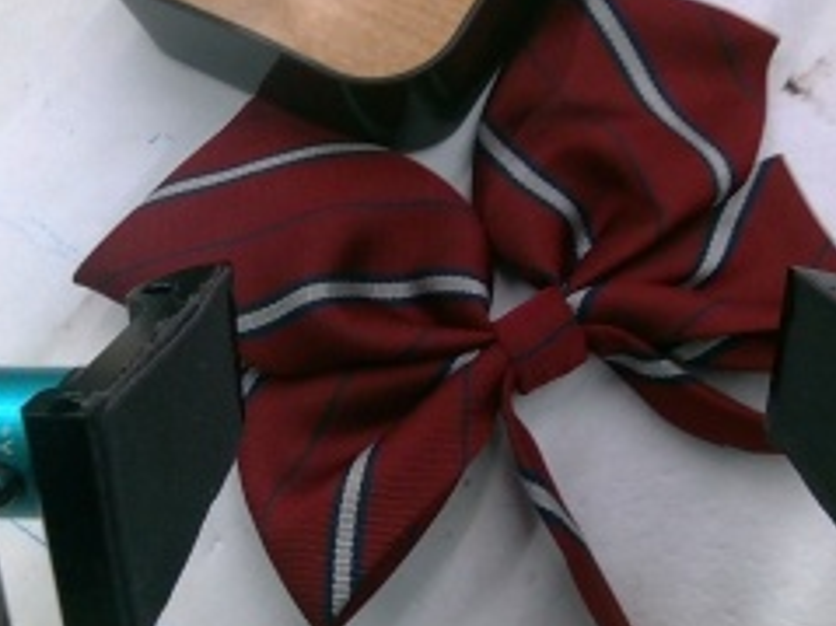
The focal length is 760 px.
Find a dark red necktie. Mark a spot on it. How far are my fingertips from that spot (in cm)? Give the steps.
Where the fingertips would meet: pixel (495, 323), depth ≈ 11.4 cm
Dark red necktie: pixel (627, 211), depth ≈ 15.6 cm
Ahead = object depth - fingertip depth = 15.6 - 11.4 = 4.2 cm
Right of the fingertips ≈ 3.1 cm
Down from the fingertips ≈ -2.0 cm
Straight-line distance = √(ahead² + right² + down²) = √(4.2² + 3.1² + (-2.0)²) = 5.6 cm
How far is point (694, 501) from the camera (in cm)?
14.6
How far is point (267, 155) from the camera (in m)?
0.18
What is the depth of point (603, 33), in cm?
17.4
